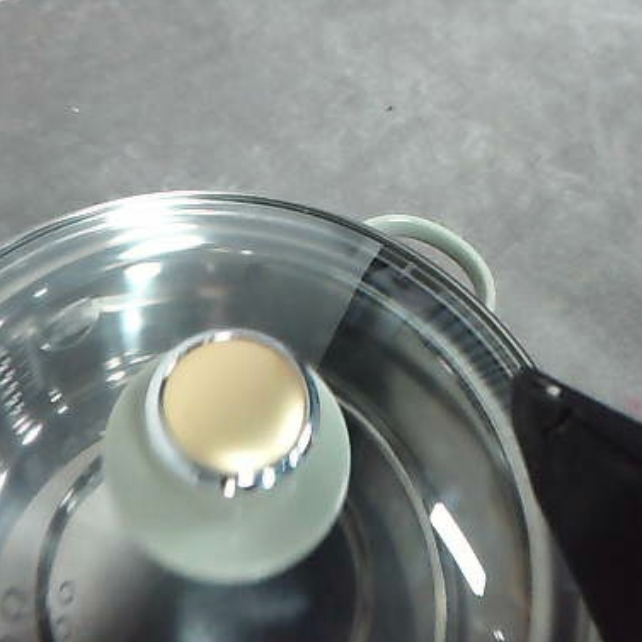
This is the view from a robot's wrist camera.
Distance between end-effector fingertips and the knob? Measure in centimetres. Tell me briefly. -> Close to 7.0 centimeters.
